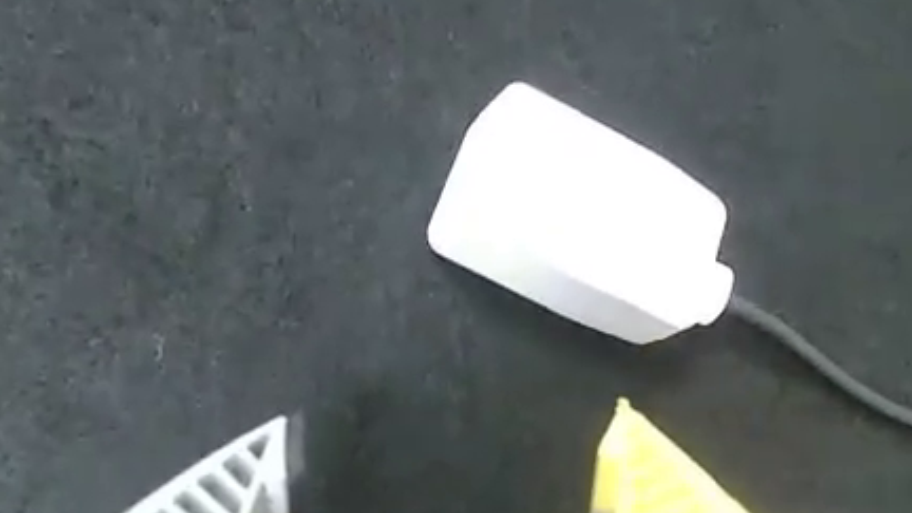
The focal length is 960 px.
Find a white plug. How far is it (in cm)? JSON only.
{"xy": [558, 210], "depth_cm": 16.6}
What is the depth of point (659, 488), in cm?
10.6
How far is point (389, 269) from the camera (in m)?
0.178
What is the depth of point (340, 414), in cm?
16.7
